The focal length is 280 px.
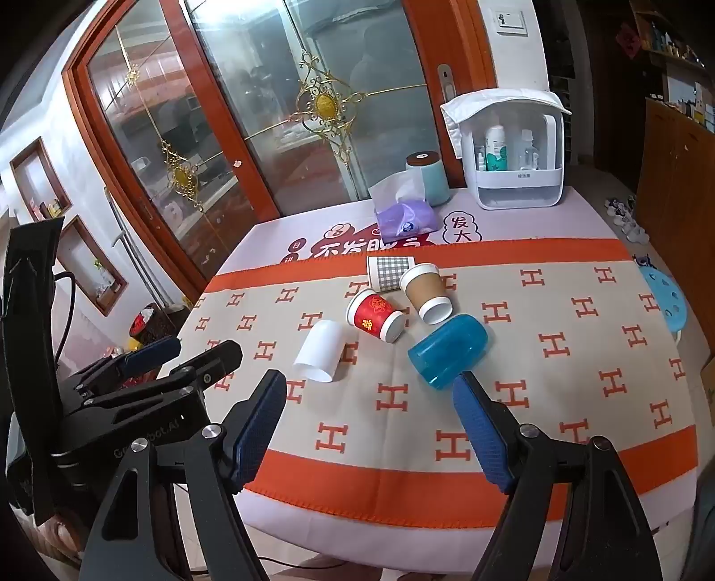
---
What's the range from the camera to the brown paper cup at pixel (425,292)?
17.8 inches from the camera.

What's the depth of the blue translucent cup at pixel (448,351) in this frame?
15.4 inches, roughly.

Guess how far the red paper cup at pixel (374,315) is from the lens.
Depth: 17.6 inches.

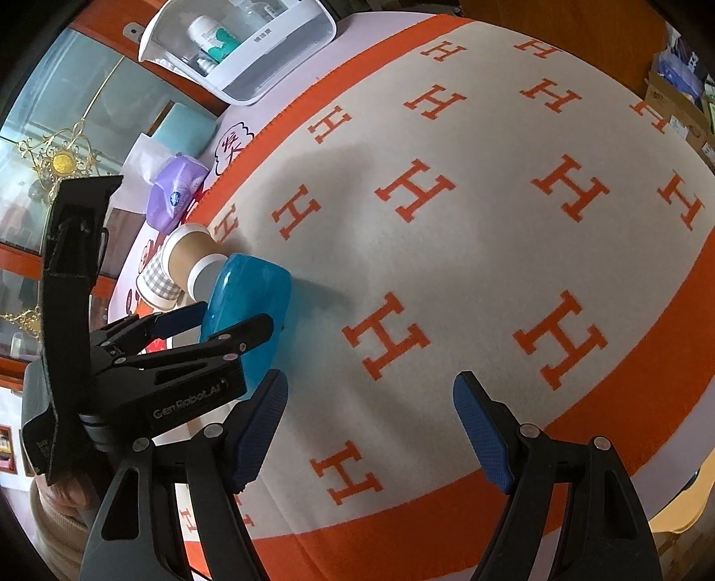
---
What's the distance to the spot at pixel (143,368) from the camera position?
Depth: 3.7 inches.

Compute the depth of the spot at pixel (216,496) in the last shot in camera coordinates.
2.0 inches.

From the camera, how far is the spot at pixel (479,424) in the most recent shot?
It's 3.5 inches away.

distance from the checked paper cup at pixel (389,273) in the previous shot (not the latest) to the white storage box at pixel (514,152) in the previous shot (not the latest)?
Looks like 18.3 inches.

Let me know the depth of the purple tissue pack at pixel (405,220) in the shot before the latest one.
Its depth is about 25.0 inches.

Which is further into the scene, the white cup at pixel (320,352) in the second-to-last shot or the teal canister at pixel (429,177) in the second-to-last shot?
The farther one is the teal canister.

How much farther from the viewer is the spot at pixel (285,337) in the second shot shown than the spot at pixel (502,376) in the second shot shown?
Roughly 3.1 inches.

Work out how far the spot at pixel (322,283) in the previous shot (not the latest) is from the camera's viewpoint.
About 25.1 inches from the camera.

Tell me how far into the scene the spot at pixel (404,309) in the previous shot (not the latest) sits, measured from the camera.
Roughly 20.3 inches from the viewpoint.

